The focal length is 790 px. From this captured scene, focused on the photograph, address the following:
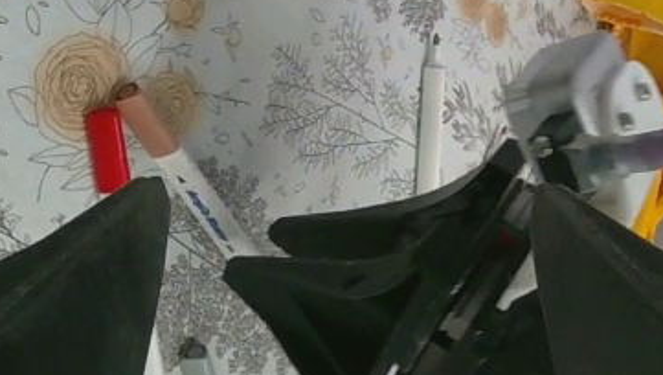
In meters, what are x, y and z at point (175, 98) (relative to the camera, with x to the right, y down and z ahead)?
(-0.063, -0.037, 0.321)

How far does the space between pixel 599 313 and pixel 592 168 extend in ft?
0.331

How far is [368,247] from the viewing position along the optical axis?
316 millimetres

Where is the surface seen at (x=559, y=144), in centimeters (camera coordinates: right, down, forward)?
(6.1, -1.2, 20.7)

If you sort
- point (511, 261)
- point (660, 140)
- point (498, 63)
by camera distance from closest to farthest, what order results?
point (660, 140), point (511, 261), point (498, 63)

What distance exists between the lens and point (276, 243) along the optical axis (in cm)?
34.5

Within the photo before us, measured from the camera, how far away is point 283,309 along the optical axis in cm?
31.3

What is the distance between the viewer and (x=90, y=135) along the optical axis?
0.948 ft

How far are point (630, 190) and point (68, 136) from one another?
19.1cm

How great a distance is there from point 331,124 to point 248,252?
82mm

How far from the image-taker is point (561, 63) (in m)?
0.219

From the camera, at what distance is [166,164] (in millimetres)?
322

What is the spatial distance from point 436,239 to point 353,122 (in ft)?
0.579

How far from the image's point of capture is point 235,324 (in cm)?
37.2

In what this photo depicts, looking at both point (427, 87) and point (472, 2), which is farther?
point (472, 2)

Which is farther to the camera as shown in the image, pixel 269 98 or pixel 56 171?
pixel 269 98

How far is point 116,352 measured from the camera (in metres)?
0.122

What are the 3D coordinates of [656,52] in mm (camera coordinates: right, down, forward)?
(278, -115, 652)

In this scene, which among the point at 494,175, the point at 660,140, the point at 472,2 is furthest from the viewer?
the point at 472,2

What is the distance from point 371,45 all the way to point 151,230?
29.5 centimetres

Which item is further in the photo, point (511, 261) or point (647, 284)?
point (511, 261)

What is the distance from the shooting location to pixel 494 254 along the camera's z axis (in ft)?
0.821

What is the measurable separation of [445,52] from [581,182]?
0.929 feet
